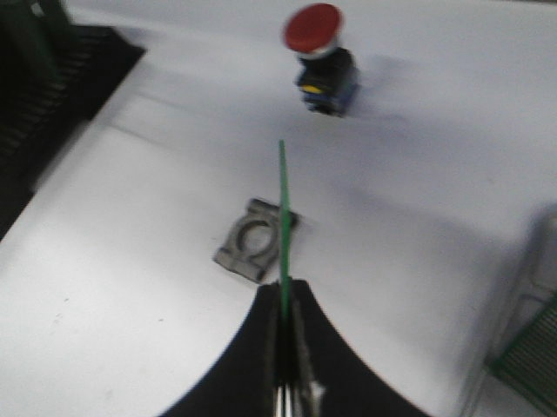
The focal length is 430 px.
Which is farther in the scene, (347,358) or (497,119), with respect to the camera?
(497,119)

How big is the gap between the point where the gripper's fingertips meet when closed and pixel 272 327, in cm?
2.8

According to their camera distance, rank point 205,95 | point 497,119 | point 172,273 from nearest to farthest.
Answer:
point 497,119 < point 172,273 < point 205,95

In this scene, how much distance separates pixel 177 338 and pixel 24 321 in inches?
5.68

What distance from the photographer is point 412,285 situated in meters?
0.250

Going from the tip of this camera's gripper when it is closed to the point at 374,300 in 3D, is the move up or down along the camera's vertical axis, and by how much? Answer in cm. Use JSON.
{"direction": "down", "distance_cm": 2.8}

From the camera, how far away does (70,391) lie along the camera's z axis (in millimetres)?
299

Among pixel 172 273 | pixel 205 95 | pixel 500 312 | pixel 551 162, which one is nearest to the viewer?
pixel 500 312

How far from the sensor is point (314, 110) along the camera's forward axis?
33.3 cm

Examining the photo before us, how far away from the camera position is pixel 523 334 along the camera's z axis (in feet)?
0.711

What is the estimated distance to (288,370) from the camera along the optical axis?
3.93 inches

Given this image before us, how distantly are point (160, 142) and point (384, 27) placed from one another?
21.1 centimetres

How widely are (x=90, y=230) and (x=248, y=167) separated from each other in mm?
147

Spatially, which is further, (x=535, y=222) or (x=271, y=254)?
(x=271, y=254)

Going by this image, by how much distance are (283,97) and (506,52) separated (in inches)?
6.40

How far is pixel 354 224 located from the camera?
0.280 m

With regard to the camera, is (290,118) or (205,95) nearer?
(290,118)

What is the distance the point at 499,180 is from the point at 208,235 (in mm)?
197

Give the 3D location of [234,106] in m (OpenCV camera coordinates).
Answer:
(-0.035, -0.079, 0.368)

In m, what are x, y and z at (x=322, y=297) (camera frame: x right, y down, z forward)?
(0.029, 0.061, 0.266)

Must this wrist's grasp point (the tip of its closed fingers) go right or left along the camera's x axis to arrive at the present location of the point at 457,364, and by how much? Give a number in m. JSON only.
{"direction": "right", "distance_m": 0.091}

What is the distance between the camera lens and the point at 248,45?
397 mm

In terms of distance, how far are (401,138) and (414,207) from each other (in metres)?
0.053

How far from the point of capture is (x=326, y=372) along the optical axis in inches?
2.86

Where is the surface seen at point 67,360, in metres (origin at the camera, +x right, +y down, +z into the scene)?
(-0.150, 0.116, 0.312)

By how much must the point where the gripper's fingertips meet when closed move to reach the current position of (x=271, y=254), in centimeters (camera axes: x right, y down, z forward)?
(-0.6, 0.5, 16.4)

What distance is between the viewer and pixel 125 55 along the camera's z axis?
1.440ft
